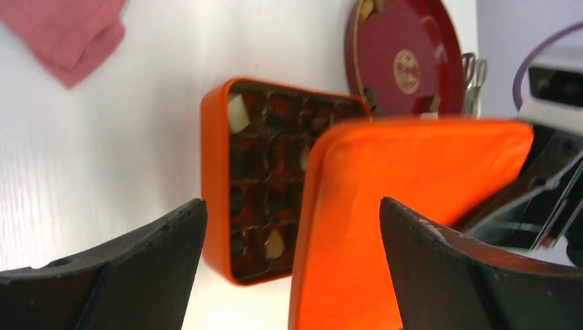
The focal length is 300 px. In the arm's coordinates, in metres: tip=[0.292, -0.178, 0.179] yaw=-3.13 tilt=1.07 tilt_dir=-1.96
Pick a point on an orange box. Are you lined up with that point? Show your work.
Orange box: at (256, 146)
Where the gripper would land if lowered straight down: (193, 194)
Error right in the image ≈ 0.054 m
Error up in the image ≈ 0.048 m
Image right, in the arm's axes = (cos(yaw), sin(yaw)) = (cos(-3.13), sin(-3.13)) = (-1.000, -0.012)
Image up, in the arm's axes = (-sin(yaw), cos(yaw)) = (0.012, -1.000)
Move = error right * image right + error up * image up = 0.054 * (-1.000, -0.012) + 0.048 * (0.012, -1.000) = (-0.053, -0.049) m
Target = tip + move = (0.292, -0.178) + (-0.053, -0.049) = (0.239, -0.227) m
Length of the move = sqrt((-0.053)^2 + (-0.049)^2) = 0.072 m
Lined up (within 0.02 m)? 0.072 >= 0.02, so no
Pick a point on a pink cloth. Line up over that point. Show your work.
Pink cloth: at (71, 31)
Where the gripper would land if lowered straight down: (193, 194)
Error right in the image ≈ -0.098 m
Error up in the image ≈ 0.125 m
Image right, in the arm's axes = (cos(yaw), sin(yaw)) = (cos(-3.13), sin(-3.13)) = (-1.000, -0.012)
Image up, in the arm's axes = (-sin(yaw), cos(yaw)) = (0.012, -1.000)
Move = error right * image right + error up * image up = -0.098 * (-1.000, -0.012) + 0.125 * (0.012, -1.000) = (0.100, -0.124) m
Target = tip + move = (0.292, -0.178) + (0.100, -0.124) = (0.392, -0.302) m
Length of the move = sqrt(0.100^2 + (-0.124)^2) = 0.159 m
Lined up before moving (within 0.02 m)? 0.159 >= 0.02, so no
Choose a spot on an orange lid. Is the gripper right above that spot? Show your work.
Orange lid: at (440, 163)
Where the gripper would land if lowered straight down: (193, 194)
Error right in the image ≈ 0.099 m
Error up in the image ≈ 0.022 m
Image right, in the arm's axes = (cos(yaw), sin(yaw)) = (cos(-3.13), sin(-3.13)) = (-1.000, -0.012)
Image up, in the arm's axes = (-sin(yaw), cos(yaw)) = (0.012, -1.000)
Move = error right * image right + error up * image up = 0.099 * (-1.000, -0.012) + 0.022 * (0.012, -1.000) = (-0.099, -0.023) m
Target = tip + move = (0.292, -0.178) + (-0.099, -0.023) = (0.193, -0.201) m
Length of the move = sqrt((-0.099)^2 + (-0.023)^2) = 0.102 m
Lined up (within 0.02 m)? 0.102 >= 0.02, so no
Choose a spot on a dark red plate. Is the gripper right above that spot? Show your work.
Dark red plate: at (403, 54)
Where the gripper would land if lowered straight down: (193, 194)
Error right in the image ≈ 0.331 m
Error up in the image ≈ 0.217 m
Image right, in the arm's axes = (cos(yaw), sin(yaw)) = (cos(-3.13), sin(-3.13)) = (-1.000, -0.012)
Image up, in the arm's axes = (-sin(yaw), cos(yaw)) = (0.012, -1.000)
Move = error right * image right + error up * image up = 0.331 * (-1.000, -0.012) + 0.217 * (0.012, -1.000) = (-0.328, -0.221) m
Target = tip + move = (0.292, -0.178) + (-0.328, -0.221) = (-0.036, -0.399) m
Length of the move = sqrt((-0.328)^2 + (-0.221)^2) = 0.396 m
Lined up (within 0.02 m)? 0.396 >= 0.02, so no
